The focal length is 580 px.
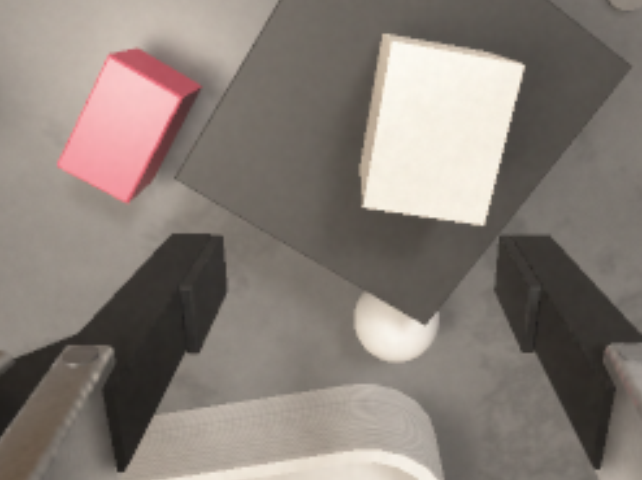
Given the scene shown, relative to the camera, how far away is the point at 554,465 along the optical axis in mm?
328

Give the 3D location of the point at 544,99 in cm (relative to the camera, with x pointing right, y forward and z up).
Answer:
(7.8, 19.2, 4.9)

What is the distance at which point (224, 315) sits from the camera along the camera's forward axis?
299mm

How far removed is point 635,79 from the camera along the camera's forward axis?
244mm

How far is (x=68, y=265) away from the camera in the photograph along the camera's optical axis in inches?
11.50

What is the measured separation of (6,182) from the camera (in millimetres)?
277

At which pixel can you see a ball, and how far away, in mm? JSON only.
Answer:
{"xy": [391, 330], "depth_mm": 254}

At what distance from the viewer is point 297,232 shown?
21.6 centimetres

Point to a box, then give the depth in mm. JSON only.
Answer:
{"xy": [326, 84], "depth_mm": 195}

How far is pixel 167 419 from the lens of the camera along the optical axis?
319 millimetres

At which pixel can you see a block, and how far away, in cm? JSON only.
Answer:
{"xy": [437, 128], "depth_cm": 15.5}

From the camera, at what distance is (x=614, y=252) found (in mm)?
276
